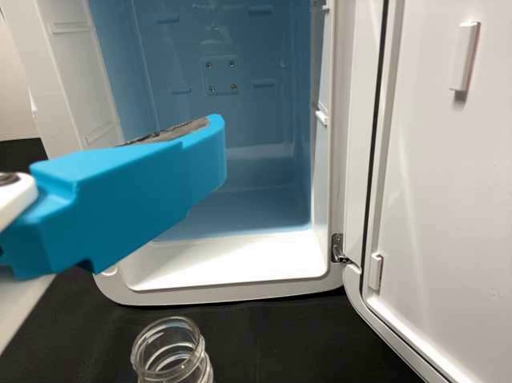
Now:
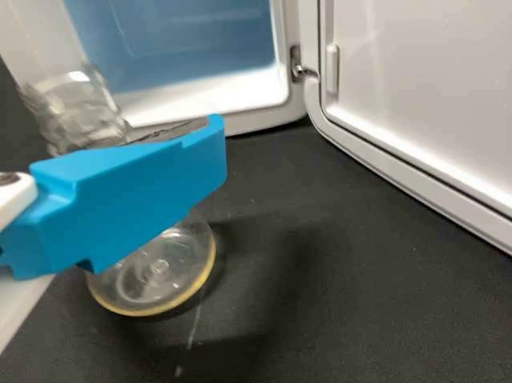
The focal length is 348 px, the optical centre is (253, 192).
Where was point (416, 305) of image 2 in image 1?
out of view
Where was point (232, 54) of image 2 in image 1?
[268, 205]
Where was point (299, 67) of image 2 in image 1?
[340, 254]
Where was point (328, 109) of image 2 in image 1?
[368, 300]
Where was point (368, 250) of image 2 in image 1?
out of view
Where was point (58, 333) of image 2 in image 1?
out of view
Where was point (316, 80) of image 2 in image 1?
[358, 270]
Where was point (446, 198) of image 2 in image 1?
out of view
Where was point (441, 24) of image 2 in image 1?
[488, 291]
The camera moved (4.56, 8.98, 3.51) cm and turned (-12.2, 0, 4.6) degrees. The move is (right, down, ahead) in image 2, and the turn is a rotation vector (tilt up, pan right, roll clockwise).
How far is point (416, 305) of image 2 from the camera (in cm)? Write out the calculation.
In image 1: out of view, so can't triangulate
Depth ≈ 19.7 cm
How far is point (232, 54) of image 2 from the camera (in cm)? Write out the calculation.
In image 1: (268, 205)
Lens distortion: small
With the camera's turn undone = (268, 205) rotated by (12.2, 0, -4.6) degrees = (266, 129)
Shift in y = 129 - 54 = 75 px
Pixels from centre = 129 - 192 = -63 px
Depth = (focal length * move down - pixels from centre * move ahead) / shift = (348 * 8.98 - (-63) * 3.51) / 75 = (3125.04 - (-221.13)) / 75 = 3346.17 / 75 = 44.6 cm
